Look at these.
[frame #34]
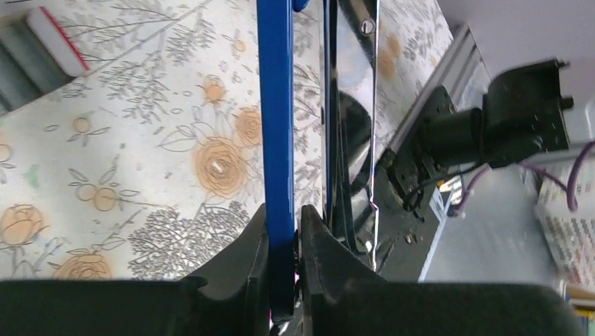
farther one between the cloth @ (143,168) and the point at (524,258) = The point at (524,258).
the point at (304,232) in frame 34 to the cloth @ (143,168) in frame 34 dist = 141 millimetres.
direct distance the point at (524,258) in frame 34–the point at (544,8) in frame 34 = 409 millimetres.
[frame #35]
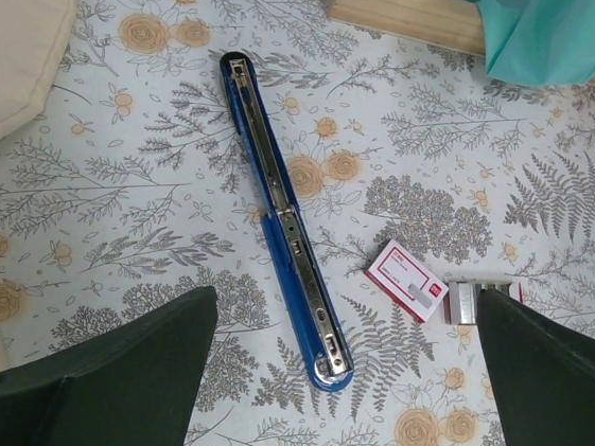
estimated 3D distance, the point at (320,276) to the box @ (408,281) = 79 millimetres.
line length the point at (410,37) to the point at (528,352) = 430 millimetres.
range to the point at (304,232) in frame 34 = 111 millimetres.
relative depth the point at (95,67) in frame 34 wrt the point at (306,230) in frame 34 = 94 millimetres.
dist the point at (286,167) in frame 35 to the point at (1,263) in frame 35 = 215 millimetres.
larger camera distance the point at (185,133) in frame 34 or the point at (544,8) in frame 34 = The point at (544,8) in frame 34.
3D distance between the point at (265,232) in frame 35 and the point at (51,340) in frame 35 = 169 millimetres.
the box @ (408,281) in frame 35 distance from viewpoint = 382 millimetres.
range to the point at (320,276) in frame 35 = 360 millimetres.
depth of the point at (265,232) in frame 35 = 380 millimetres.
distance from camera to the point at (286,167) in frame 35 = 375 millimetres.
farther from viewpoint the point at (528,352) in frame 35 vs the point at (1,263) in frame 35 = The point at (1,263) in frame 35.
